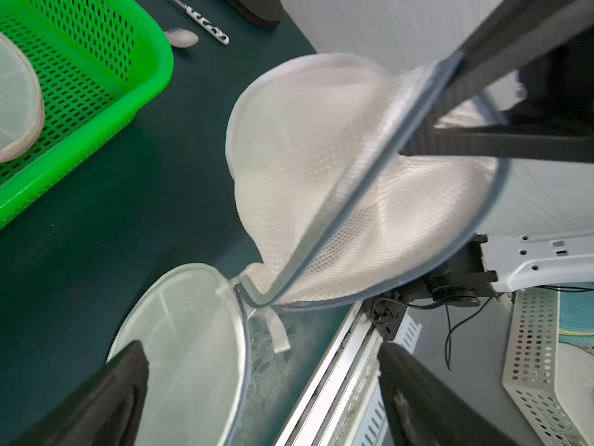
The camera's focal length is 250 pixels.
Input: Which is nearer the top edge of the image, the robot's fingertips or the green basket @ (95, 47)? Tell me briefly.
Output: The green basket @ (95, 47) is closer to the top edge than the robot's fingertips.
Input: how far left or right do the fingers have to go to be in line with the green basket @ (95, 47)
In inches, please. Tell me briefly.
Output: 7.9 inches to the left.
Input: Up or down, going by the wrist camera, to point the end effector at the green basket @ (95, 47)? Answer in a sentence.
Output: It has to go up to point at the green basket @ (95, 47).
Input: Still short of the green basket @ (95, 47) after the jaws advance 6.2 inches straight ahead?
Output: yes
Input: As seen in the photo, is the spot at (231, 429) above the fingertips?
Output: No.
